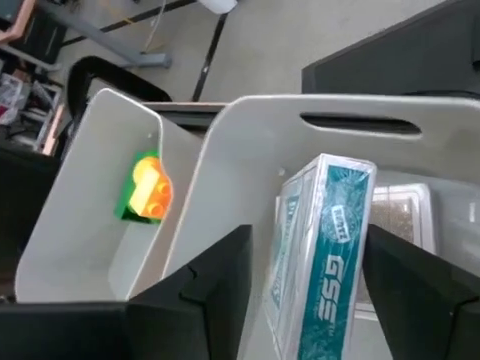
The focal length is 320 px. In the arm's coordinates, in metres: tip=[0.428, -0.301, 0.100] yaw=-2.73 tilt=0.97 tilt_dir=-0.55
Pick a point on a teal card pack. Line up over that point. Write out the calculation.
Teal card pack: pixel (325, 250)
Spot straight below the gripper: (305, 236)
Offset right in the picture ~ 0.010 m
Offset up in the picture ~ -0.005 m
Picture right, in the arm's axes = (cos(yaw), sin(yaw)) = (cos(-2.73), sin(-2.73)) = (-0.916, -0.400)
Picture up, in the arm's axes = (-sin(yaw), cos(yaw)) = (0.400, -0.916)
Move = offset right * picture right + offset up * picture up = 0.010 * (-0.916, -0.400) + (-0.005) * (0.400, -0.916) = (-0.011, 0.001) m
Goal = tip + move = (0.428, -0.301) + (-0.011, 0.001) = (0.417, -0.300) m
Distance to move = sqrt((-0.011)**2 + 0.001**2) = 0.011 m
Lined up already (within 0.02 m)? 0.011 < 0.02, so yes
